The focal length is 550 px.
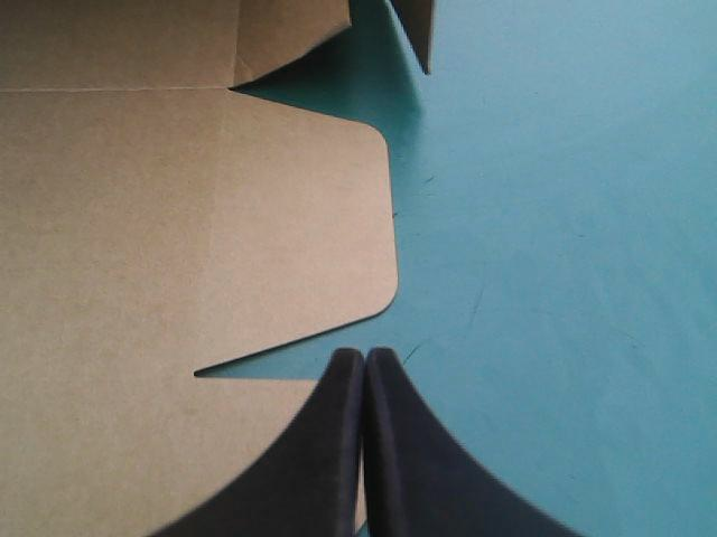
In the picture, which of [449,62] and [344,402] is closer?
[344,402]

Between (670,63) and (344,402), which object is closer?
(344,402)

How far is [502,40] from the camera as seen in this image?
37.7cm

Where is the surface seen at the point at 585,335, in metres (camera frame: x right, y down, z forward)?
(0.111, 0.045, 0.272)

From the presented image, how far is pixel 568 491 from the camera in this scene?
236 millimetres

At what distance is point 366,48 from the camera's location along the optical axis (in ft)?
1.209

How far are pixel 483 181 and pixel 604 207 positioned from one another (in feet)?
0.222

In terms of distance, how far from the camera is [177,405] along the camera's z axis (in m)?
0.248

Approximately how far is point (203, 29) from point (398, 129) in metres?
0.150

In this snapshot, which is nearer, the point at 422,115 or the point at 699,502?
the point at 699,502

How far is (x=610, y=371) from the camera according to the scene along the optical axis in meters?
0.263

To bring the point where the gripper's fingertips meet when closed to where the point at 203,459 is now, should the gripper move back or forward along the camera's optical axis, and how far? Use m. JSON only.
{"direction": "forward", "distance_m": 0.115}

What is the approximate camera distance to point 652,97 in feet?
1.162

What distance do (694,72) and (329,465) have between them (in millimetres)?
395

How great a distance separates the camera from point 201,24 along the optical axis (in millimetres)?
372

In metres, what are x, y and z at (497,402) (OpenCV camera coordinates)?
(0.064, 0.073, 0.253)

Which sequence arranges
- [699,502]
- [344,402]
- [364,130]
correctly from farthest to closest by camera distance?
1. [364,130]
2. [699,502]
3. [344,402]

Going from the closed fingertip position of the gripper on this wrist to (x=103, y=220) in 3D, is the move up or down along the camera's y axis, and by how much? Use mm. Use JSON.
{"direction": "up", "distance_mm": 44}

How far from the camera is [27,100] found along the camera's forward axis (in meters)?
0.333

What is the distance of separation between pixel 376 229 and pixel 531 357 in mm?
100

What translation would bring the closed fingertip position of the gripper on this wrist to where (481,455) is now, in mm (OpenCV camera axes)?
(52, 61, 119)

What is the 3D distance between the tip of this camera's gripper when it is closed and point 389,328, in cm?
14.8

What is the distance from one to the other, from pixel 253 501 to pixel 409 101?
1.011ft

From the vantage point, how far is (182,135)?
0.323m

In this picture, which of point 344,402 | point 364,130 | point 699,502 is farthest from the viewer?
point 364,130

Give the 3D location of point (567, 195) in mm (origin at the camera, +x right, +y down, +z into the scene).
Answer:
(119, -27, 314)

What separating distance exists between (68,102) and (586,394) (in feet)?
1.070
